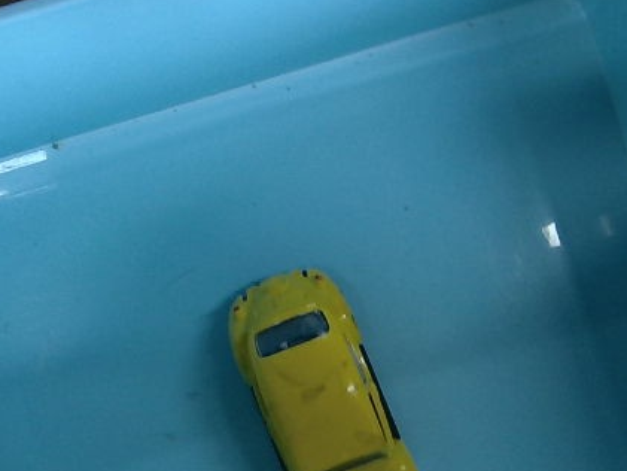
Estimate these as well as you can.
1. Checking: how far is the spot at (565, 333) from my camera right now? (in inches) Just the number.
11.0
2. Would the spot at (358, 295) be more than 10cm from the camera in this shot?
yes
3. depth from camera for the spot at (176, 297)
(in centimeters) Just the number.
27.5
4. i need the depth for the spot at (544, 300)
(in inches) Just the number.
11.0
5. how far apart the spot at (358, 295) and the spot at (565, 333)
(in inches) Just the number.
3.2
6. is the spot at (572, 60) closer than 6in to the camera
no
